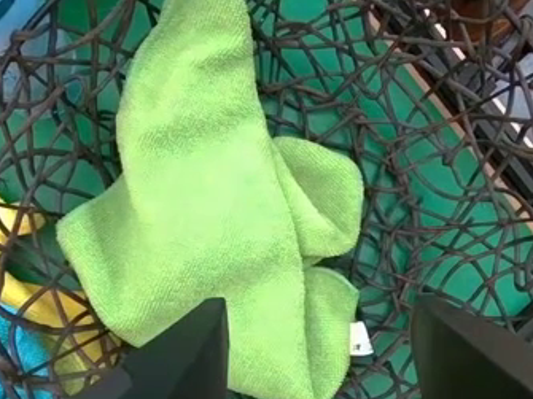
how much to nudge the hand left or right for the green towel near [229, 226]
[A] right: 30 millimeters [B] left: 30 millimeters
[B] left: 30 millimeters
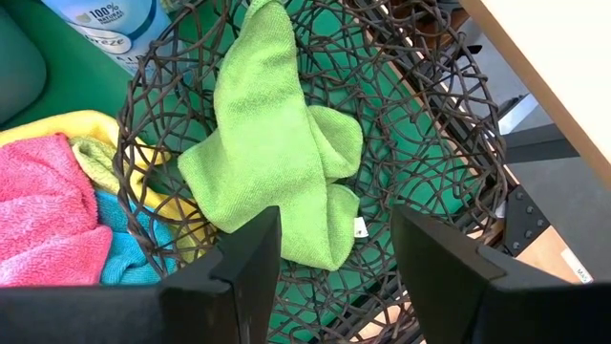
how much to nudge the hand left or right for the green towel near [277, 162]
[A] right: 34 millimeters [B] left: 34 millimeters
[B] left: 34 millimeters
